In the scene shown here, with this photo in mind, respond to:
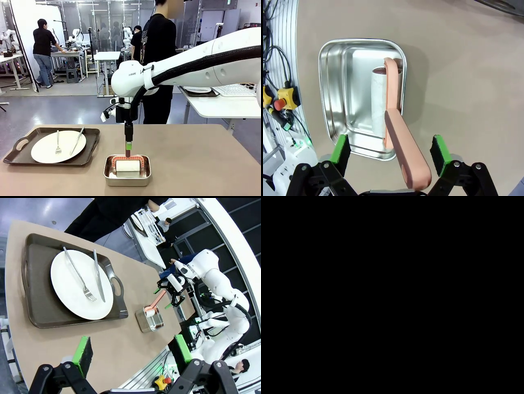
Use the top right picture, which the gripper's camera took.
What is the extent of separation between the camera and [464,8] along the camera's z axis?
16.9 centimetres

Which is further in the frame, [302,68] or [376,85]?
[302,68]

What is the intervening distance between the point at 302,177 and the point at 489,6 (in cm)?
25.1

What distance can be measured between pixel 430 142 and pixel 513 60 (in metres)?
0.21

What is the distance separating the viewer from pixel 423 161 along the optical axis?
10.2cm

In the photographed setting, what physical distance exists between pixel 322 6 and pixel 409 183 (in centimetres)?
29.9

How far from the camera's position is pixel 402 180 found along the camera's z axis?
1.049 ft

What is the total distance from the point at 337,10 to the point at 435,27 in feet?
0.55

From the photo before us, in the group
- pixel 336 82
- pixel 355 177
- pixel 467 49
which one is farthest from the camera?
pixel 355 177

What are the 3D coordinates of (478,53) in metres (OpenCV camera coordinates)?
(0.126, -0.069, 0.188)

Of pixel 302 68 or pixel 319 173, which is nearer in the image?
pixel 319 173

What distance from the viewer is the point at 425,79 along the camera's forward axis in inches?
8.76

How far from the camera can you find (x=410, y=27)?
0.20 meters

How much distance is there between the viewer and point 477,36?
0.589 ft

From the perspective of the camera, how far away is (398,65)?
207mm

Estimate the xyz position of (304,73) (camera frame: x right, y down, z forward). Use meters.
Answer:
(-0.194, -0.058, 0.273)

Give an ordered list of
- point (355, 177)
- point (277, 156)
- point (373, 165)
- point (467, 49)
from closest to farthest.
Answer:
point (467, 49), point (373, 165), point (355, 177), point (277, 156)

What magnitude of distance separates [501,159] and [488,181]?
0.25 m

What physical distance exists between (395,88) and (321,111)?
0.21 meters

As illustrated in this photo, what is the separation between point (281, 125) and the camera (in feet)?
1.65

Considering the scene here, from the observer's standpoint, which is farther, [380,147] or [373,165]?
[373,165]

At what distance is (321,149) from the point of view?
1.146 feet

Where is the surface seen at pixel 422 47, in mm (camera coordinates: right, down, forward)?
(41, -77, 207)
